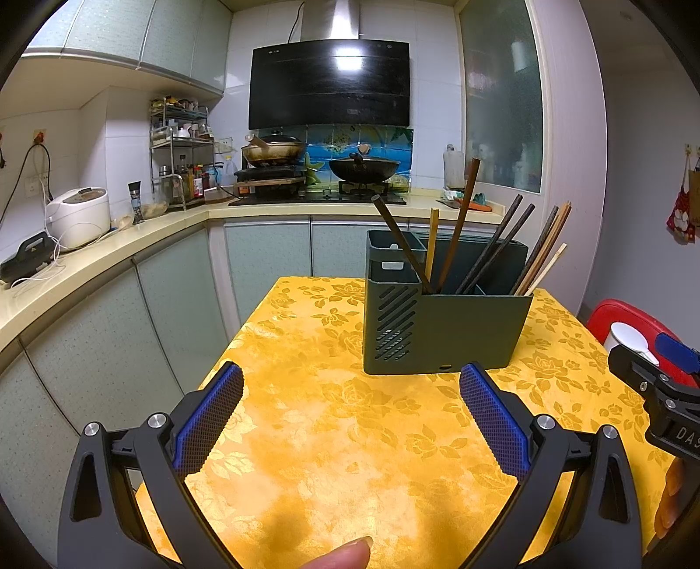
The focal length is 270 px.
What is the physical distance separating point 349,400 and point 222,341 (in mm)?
1068

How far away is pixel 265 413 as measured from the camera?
0.855ft

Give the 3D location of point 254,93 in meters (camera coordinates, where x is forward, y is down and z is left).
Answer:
(1.077, -1.041, 0.502)

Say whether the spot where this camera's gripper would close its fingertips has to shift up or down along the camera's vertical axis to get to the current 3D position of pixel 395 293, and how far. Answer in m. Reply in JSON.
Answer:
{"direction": "up", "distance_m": 0.031}

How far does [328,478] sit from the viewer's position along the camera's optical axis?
0.640 feet

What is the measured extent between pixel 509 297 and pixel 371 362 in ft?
0.597

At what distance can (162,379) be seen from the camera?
692 millimetres

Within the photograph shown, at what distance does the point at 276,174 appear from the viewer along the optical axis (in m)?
1.027

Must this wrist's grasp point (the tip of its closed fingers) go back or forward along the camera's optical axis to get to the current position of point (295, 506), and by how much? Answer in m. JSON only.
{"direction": "forward", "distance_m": 0.036}

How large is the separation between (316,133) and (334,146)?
125 mm

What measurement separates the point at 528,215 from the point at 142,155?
1425mm

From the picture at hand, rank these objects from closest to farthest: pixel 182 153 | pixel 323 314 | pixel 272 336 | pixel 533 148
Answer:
1. pixel 272 336
2. pixel 323 314
3. pixel 533 148
4. pixel 182 153

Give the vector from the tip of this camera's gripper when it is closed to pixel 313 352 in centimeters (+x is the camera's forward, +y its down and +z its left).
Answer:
(23.2, 5.2, 5.0)

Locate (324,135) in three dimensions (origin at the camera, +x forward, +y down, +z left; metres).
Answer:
(1.304, -0.849, 0.135)

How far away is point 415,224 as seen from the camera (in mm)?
961

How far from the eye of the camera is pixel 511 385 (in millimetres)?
288

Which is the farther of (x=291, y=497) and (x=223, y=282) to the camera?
(x=223, y=282)

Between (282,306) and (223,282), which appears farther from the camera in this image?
(223,282)

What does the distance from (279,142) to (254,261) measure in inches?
21.22

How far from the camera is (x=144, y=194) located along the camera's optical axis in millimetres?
935

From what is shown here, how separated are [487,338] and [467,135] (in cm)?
138.2

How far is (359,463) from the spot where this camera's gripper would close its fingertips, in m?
0.148

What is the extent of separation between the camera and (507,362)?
0.317 m

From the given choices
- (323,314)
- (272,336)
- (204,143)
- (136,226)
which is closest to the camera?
(272,336)

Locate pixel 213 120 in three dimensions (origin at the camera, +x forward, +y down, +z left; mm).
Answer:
(1236, -1023, 821)

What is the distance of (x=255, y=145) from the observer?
0.983 metres

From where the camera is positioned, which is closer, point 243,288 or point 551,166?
point 551,166
